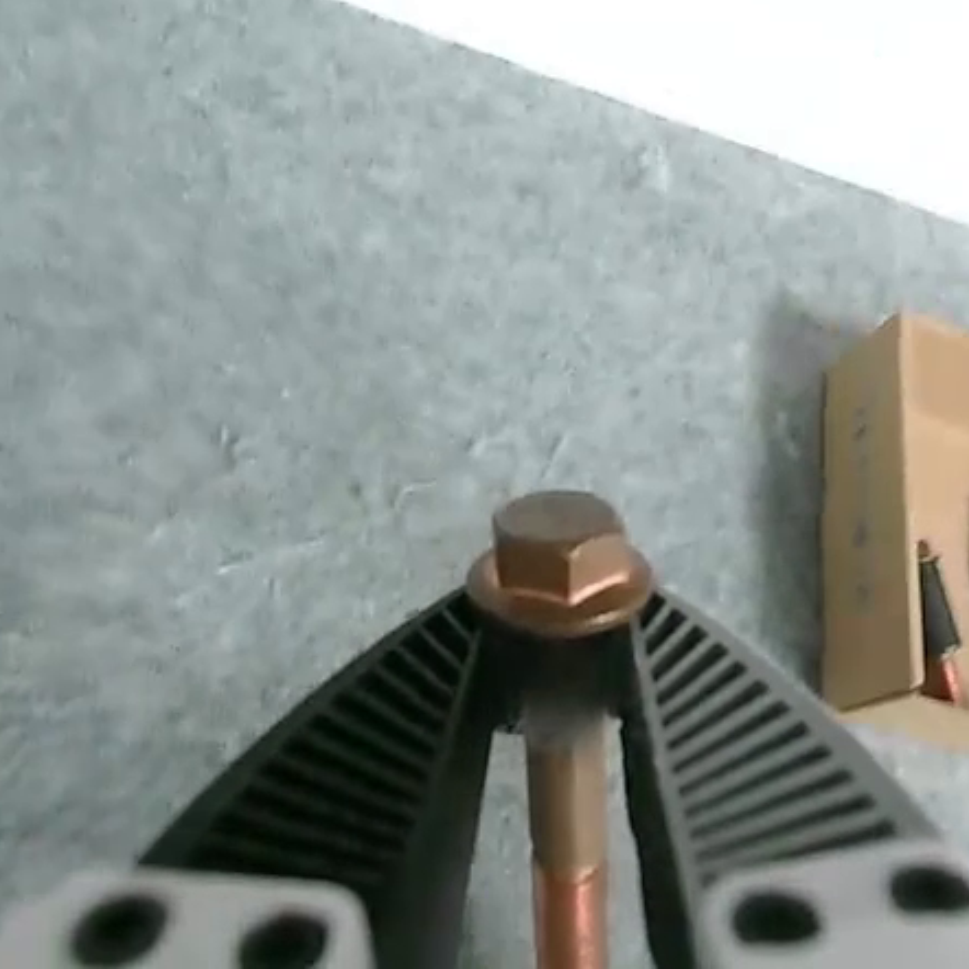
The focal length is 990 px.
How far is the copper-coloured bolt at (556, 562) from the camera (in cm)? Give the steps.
Actual span: about 1.9 cm
Opposite edges: (494, 536), (645, 600)
Span in the image = sqrt((645 - 494)^2 + (600 - 536)^2) = 164 px
Depth = focal length * actual span / span in the image = 990 * 1.9 / 164 = 11.5 cm
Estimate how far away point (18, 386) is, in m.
0.29
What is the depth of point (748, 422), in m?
0.40
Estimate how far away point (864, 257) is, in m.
0.48
